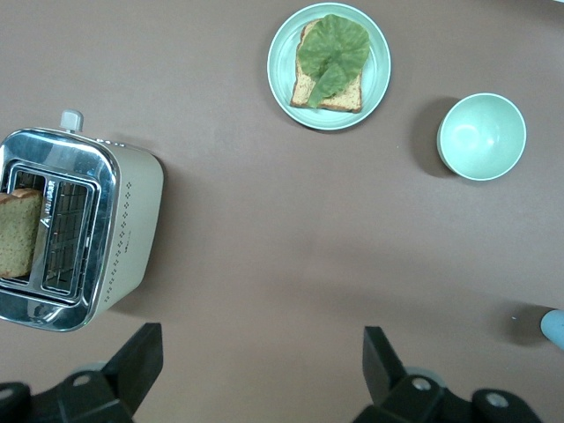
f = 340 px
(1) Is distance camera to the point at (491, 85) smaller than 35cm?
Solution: No
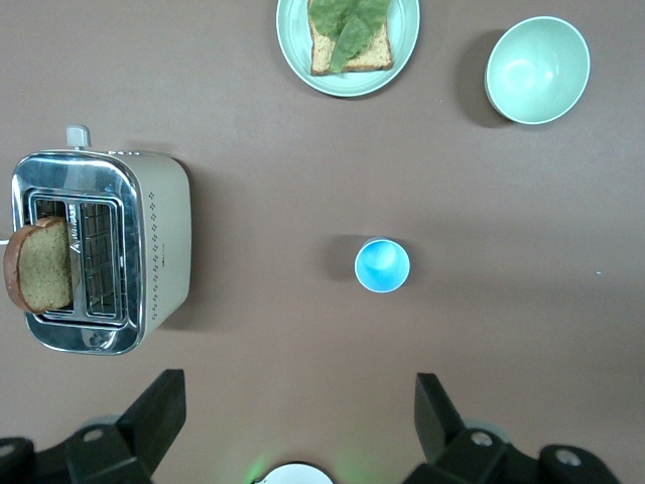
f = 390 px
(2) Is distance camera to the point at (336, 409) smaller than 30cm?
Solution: No
